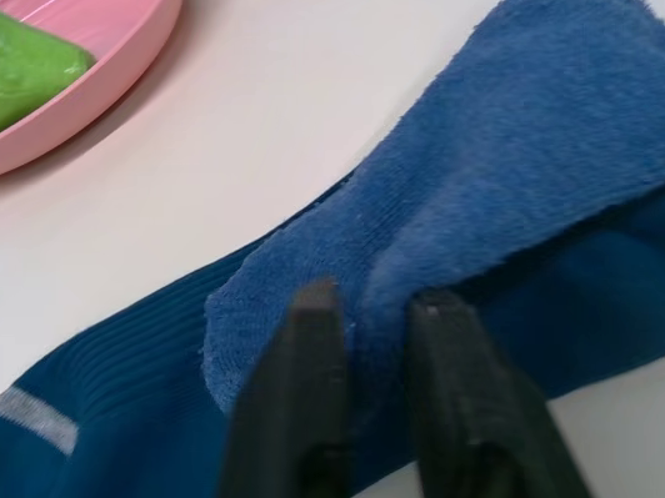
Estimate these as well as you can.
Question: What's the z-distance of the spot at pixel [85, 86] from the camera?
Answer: about 215 mm

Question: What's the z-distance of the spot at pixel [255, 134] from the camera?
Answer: about 198 mm

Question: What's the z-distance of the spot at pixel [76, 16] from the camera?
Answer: about 318 mm

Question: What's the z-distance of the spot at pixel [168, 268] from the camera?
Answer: about 169 mm

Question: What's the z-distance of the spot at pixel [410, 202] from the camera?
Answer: about 113 mm

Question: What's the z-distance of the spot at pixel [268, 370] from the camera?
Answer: about 69 mm

